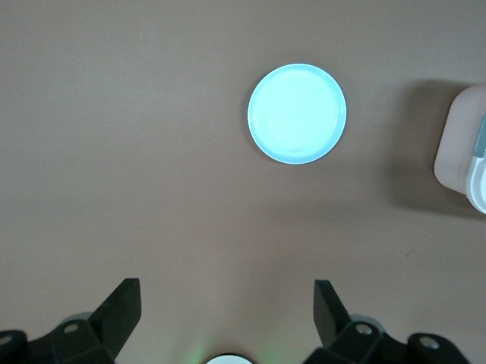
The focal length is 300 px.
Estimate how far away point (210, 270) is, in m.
0.642
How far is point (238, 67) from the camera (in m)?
0.554
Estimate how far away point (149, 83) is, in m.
0.563
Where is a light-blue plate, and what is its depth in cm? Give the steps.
Pixel: (298, 102)
Opposite edges: (296, 64), (296, 163)
Span in pixels = 163 - 64 = 99 px
True span ~ 18.4 cm
Depth = focal length * true span / span in pixels = 300 * 18.4 / 99 = 55.8 cm
